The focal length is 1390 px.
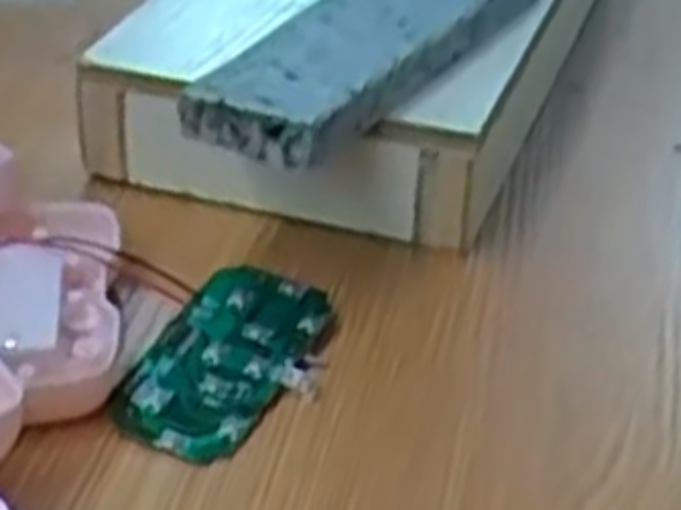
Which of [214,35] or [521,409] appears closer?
[521,409]

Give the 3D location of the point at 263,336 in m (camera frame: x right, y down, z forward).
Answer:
(-0.022, 0.023, 0.388)

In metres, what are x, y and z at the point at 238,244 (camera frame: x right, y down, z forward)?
(-0.033, -0.003, 0.451)

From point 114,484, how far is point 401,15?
18.0 centimetres

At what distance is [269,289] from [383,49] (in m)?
0.08

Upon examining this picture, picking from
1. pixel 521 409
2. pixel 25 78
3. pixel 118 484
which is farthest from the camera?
pixel 25 78

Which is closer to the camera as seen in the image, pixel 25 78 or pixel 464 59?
pixel 464 59

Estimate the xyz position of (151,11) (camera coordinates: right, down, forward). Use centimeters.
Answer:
(-6.4, -8.3, 46.8)

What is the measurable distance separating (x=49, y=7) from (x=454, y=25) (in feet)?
0.57

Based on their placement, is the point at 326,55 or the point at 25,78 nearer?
the point at 326,55

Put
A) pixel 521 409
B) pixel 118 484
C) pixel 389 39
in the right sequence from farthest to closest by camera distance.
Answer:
pixel 389 39 → pixel 521 409 → pixel 118 484

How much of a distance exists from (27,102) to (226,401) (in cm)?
23.0

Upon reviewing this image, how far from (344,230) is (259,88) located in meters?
0.07

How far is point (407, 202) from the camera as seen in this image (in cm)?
43.3

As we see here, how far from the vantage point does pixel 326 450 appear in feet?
1.16

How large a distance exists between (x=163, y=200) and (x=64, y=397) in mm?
113

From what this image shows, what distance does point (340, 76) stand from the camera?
406mm

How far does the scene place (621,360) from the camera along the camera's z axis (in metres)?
0.40

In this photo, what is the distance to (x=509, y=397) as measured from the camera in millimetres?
385

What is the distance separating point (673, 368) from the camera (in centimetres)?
38.8

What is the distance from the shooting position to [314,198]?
443mm

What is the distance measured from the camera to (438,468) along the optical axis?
0.35 metres

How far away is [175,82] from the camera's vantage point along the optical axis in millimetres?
431
